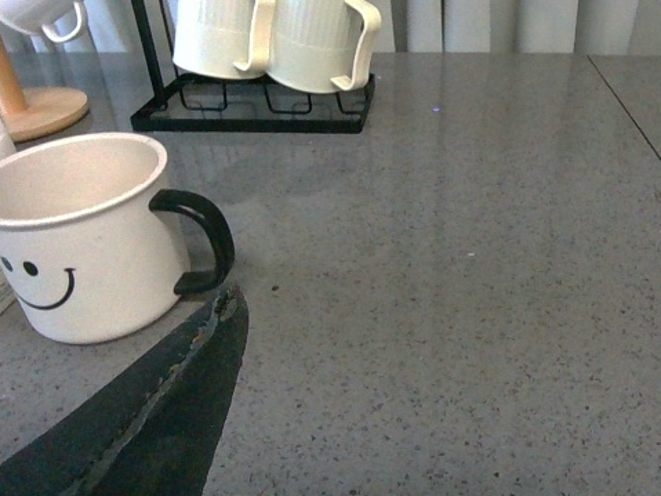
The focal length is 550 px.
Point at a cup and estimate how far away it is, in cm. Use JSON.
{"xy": [77, 213], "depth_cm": 25.1}
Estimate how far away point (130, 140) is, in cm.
31.9
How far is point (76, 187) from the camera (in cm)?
32.5
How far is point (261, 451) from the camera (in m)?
0.241
